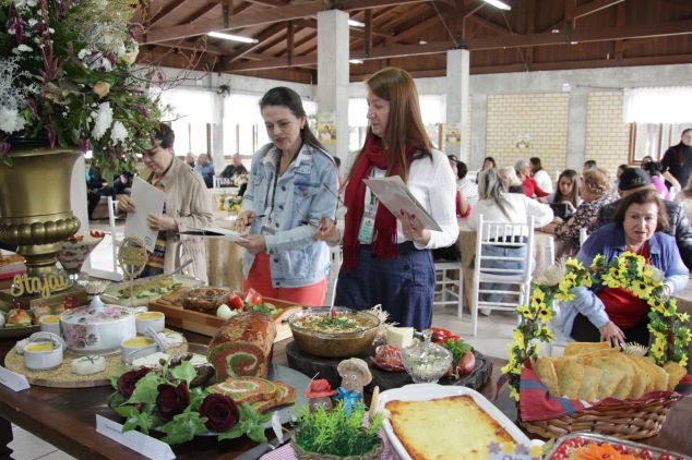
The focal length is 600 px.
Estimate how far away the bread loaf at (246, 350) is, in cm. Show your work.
Edges: (244, 311), (244, 376)
True span: about 14.3 cm
Span in the image = 376 - 311 = 65 px
Depth = focal length * true span / span in the image = 600 * 14.3 / 65 = 132.0 cm
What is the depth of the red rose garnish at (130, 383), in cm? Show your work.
Edges: (146, 367), (122, 396)
True span: about 7.7 cm
Span in the image = sqrt((146 - 122)^2 + (396 - 367)^2) = 38 px
Depth = focal length * true span / span in the image = 600 * 7.7 / 38 = 121.6 cm
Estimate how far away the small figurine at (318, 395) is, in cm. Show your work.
Edges: (314, 378), (314, 411)
True span: about 6.3 cm
Span in the image = 411 - 378 = 33 px
Depth = focal length * true span / span in the image = 600 * 6.3 / 33 = 114.5 cm
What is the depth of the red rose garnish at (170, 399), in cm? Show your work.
Edges: (167, 383), (167, 420)
True span: about 6.9 cm
Span in the image = 420 - 383 = 37 px
Depth = focal length * true span / span in the image = 600 * 6.9 / 37 = 111.9 cm
